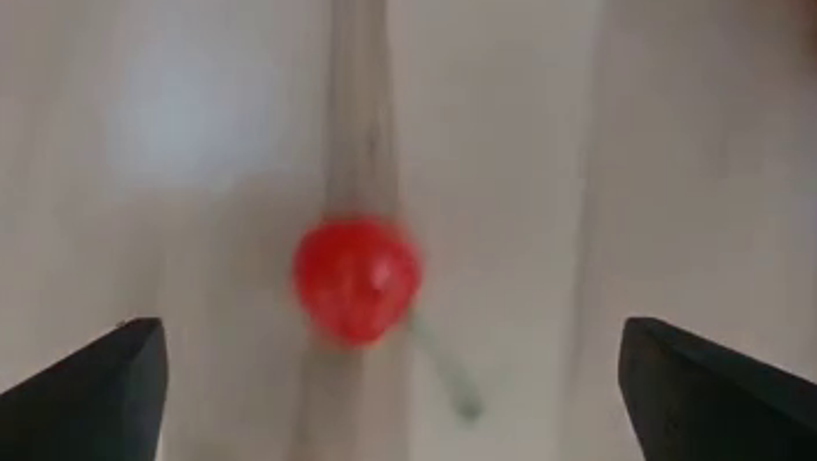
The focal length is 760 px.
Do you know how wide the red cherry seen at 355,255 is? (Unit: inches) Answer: Approximately 1.0 inches.
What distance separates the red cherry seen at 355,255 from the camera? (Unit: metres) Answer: About 0.146 metres.
